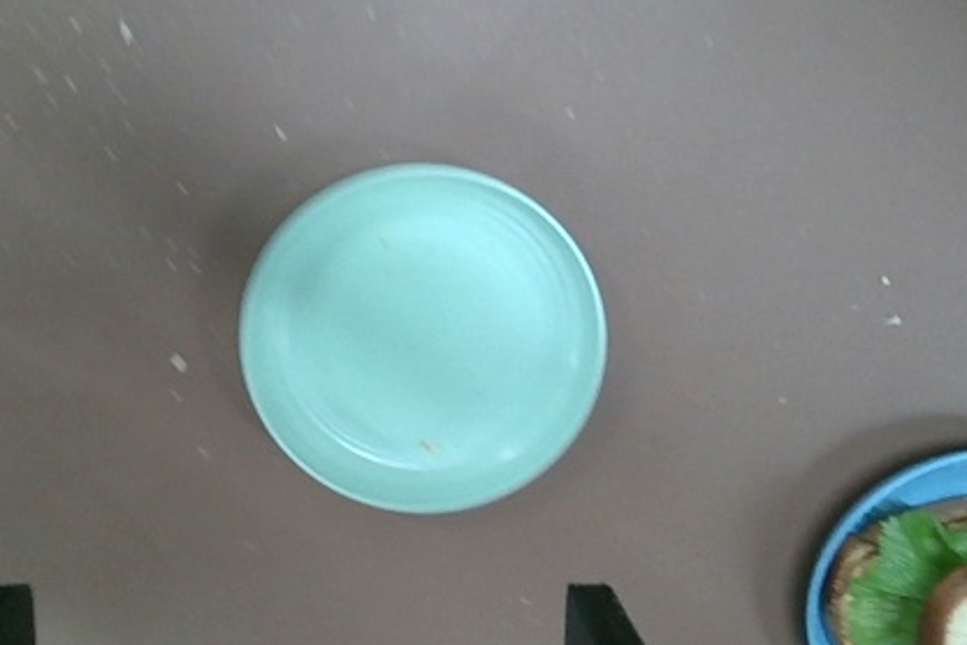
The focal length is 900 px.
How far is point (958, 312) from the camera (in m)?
0.50
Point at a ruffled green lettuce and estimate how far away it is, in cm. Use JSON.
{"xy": [921, 548], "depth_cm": 50.9}
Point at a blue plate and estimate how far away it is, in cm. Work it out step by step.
Location: (423, 321)
Edges: (242, 338), (606, 338)
Span in pixels = 606 - 242 = 364 px
Physical span: about 20.2 cm
Depth = focal length * physical span / span in pixels = 900 * 20.2 / 364 = 49.9 cm
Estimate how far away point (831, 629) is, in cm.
54.1
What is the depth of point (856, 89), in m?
0.48
